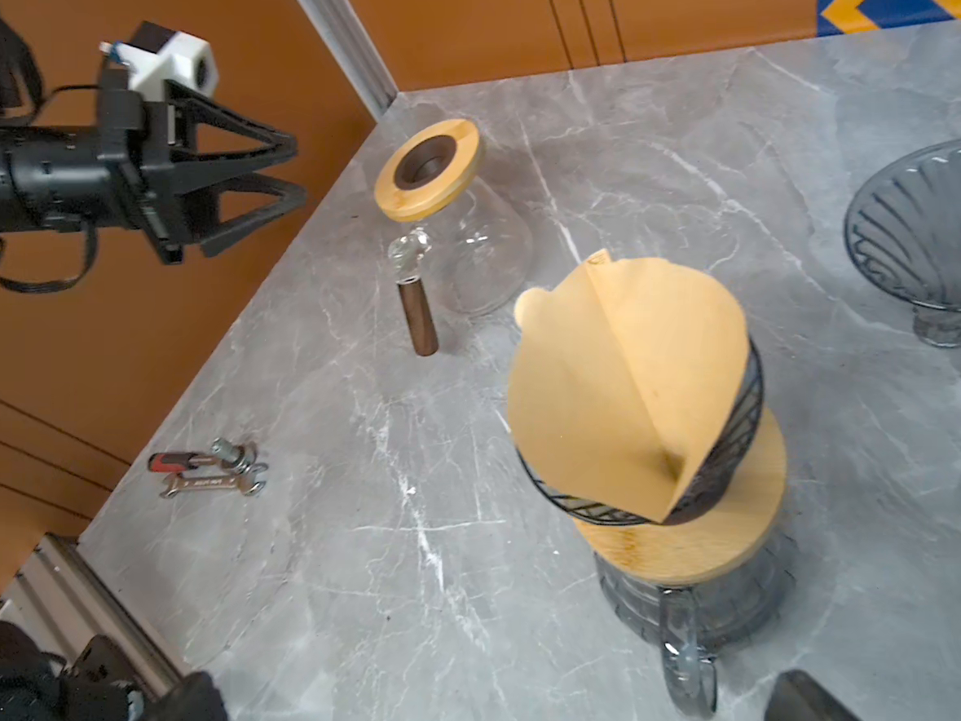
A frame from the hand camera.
(1) To centre the tan paper coffee filter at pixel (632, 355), which direction would be productive to pan, left or right?
Solution: right
(2) Counting pixel columns from the left edge, does the tan paper coffee filter come before the middle column?
Solution: no
(3) Viewing the camera frame through a mirror by mistake, on which side of the gripper would the wooden disc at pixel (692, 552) seem to be, right or left?
Solution: left
